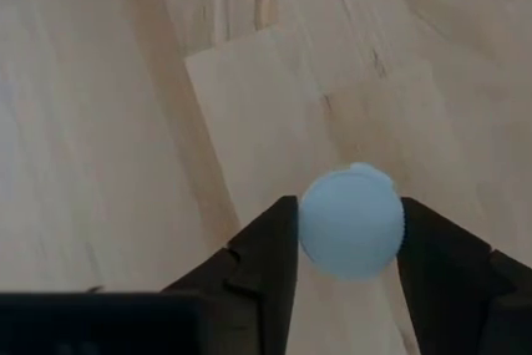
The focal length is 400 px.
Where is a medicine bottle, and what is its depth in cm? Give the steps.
Position in the image: (349, 222)
Opposite edges: (298, 221), (404, 221)
Apparent span = 404 - 298 = 106 px
True span ≈ 2.5 cm
Distance = focal length * true span / apparent span = 400 * 2.5 / 106 = 9.4 cm
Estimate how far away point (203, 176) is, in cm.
16.9
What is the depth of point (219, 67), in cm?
17.0
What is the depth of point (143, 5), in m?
0.17
